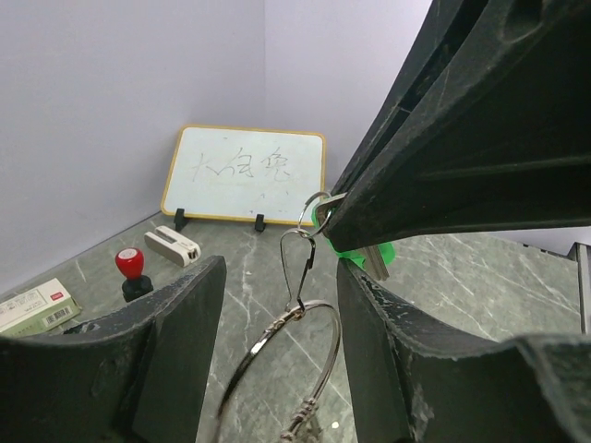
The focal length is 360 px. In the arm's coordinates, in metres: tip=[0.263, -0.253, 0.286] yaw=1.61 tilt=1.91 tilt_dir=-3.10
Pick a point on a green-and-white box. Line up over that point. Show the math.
Green-and-white box: at (40, 309)
Going straight down, the gripper lands: below the picture
Gap right in the picture ≈ -0.321 m
Gap up in the picture ≈ 0.207 m
Picture right, in the arm's axes = (cos(yaw), sin(yaw)) = (cos(1.61), sin(1.61)) = (-0.039, 0.999)
Picture up, in the arm's axes = (-sin(yaw), cos(yaw)) = (-0.999, -0.039)
Move = gap right × picture right + gap up × picture up = -0.321 × (-0.039, 0.999) + 0.207 × (-0.999, -0.039) = (-0.194, -0.329) m
Target = tip + move = (0.263, -0.253) + (-0.194, -0.329) = (0.069, -0.582) m
Distance to move = √((-0.194)² + (-0.329)²) = 0.382 m
Lined up already (within 0.02 m)? 0.382 ≥ 0.02, so no
